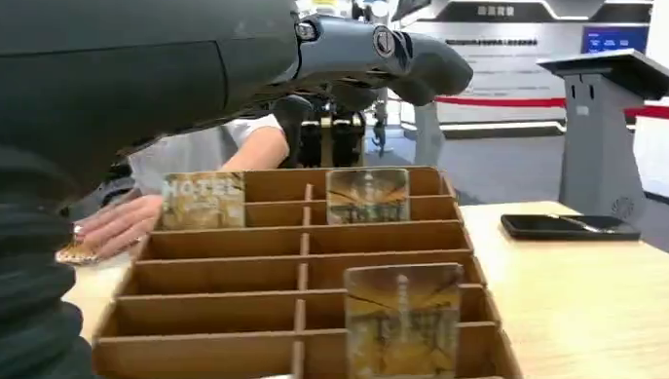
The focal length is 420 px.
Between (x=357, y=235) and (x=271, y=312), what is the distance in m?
0.07

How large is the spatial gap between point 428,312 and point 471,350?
1.28 inches

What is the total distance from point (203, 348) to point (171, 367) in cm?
1.8

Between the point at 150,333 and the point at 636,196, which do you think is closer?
the point at 150,333

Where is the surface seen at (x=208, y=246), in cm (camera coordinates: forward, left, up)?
(25.1, 7.4, -3.4)

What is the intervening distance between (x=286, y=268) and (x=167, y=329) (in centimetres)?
6.7

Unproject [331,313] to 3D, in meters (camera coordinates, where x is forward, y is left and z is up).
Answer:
(0.211, 0.001, -0.063)

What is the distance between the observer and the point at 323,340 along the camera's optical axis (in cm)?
19.4

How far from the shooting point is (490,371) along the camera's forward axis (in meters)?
0.20

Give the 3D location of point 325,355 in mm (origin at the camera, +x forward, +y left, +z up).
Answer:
(196, 4, -79)

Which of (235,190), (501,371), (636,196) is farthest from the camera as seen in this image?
(636,196)

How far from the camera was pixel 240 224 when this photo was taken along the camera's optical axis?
0.26 m

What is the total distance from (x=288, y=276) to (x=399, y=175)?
0.10 meters

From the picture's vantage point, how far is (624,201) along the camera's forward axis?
133.3 cm

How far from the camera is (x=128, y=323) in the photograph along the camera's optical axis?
214 mm

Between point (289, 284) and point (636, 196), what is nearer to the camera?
point (289, 284)

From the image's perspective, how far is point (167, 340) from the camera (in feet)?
0.63

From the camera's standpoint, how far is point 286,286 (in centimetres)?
23.4

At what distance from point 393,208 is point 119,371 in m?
0.17

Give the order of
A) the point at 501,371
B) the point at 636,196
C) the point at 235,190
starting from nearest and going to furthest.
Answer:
the point at 501,371 < the point at 235,190 < the point at 636,196

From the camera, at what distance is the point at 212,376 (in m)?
0.20

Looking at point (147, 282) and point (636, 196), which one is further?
point (636, 196)

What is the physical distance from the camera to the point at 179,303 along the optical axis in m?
0.21
